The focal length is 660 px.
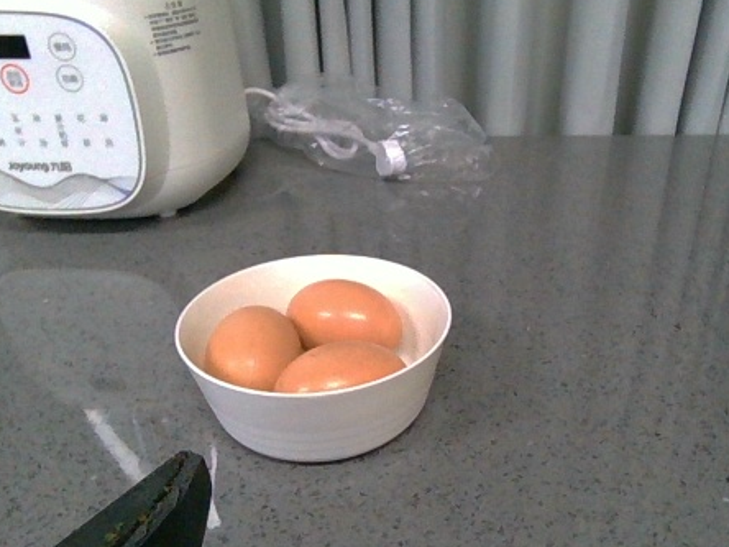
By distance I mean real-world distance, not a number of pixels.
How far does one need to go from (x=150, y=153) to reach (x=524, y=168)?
330mm

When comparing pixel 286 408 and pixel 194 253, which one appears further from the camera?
pixel 194 253

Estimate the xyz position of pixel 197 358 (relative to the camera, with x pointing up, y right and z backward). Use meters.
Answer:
(-0.036, -0.070, -0.278)

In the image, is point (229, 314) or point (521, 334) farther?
point (521, 334)

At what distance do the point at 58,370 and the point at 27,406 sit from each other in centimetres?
2.9

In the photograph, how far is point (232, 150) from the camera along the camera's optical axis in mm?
554

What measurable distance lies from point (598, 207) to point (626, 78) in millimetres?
265

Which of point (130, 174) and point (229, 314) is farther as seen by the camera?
point (130, 174)

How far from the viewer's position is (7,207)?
19.13 inches

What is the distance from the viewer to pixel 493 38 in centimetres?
70.2

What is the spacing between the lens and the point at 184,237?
0.487 meters

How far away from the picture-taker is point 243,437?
0.872ft

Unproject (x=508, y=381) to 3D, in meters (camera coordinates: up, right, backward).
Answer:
(-0.053, 0.070, -0.312)

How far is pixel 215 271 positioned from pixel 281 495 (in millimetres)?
212

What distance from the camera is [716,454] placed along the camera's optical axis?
0.259 metres

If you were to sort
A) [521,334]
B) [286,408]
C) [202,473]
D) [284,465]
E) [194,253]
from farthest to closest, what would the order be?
[194,253] > [521,334] > [284,465] > [286,408] > [202,473]

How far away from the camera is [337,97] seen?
64.8cm

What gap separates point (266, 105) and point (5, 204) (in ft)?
0.942

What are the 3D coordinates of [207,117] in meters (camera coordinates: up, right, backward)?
(0.115, -0.116, -0.504)

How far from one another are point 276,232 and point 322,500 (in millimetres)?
275

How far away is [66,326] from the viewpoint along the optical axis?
379mm

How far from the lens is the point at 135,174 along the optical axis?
1.529 feet

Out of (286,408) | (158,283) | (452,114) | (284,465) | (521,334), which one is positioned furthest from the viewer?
(452,114)
